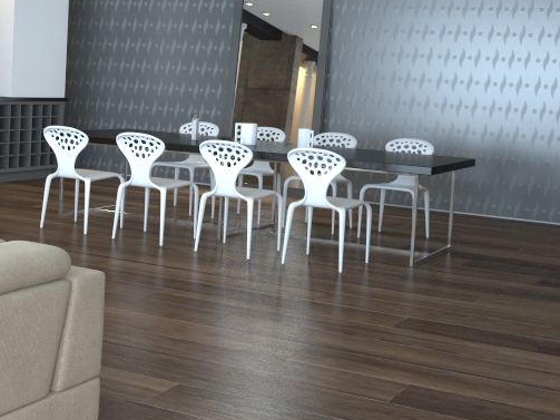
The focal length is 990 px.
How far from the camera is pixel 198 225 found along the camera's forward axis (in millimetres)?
7209

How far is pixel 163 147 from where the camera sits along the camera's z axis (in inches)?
286

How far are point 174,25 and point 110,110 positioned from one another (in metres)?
1.38

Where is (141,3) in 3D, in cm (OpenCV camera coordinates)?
(-167, -249, 1177)

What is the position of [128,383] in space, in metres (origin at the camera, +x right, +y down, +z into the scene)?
(-0.63, 0.71, 4.13)

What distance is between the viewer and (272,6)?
433 inches

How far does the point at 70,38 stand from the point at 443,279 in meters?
7.15

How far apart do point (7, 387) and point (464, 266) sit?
15.6 ft

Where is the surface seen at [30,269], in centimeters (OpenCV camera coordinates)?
(-78, 18, 309)

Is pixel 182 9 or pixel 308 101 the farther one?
pixel 182 9

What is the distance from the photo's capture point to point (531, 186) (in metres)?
10.00

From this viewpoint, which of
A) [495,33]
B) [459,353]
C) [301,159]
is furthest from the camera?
[495,33]

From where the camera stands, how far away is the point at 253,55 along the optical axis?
11.1 meters

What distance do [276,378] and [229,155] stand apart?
2.94 meters

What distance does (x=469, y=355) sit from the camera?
490 cm

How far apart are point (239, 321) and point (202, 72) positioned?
6633mm

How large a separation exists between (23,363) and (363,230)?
5.88m

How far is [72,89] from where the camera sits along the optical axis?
1233 centimetres

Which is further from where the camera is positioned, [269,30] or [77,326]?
[269,30]

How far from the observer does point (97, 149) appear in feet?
40.2

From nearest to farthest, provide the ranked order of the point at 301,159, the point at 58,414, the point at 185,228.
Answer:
the point at 58,414, the point at 301,159, the point at 185,228

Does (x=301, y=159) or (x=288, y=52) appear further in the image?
(x=288, y=52)

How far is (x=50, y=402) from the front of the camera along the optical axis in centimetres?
326
